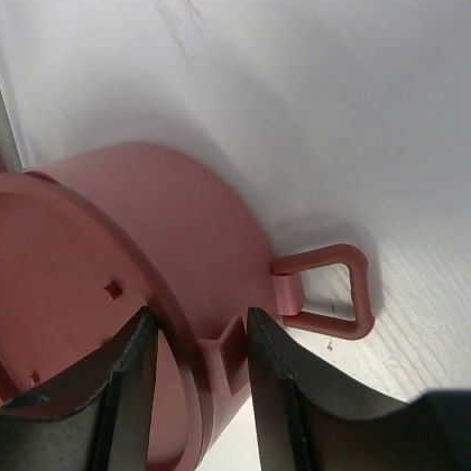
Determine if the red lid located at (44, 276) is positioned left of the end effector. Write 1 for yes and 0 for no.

1

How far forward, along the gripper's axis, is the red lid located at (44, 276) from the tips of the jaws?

2.8cm

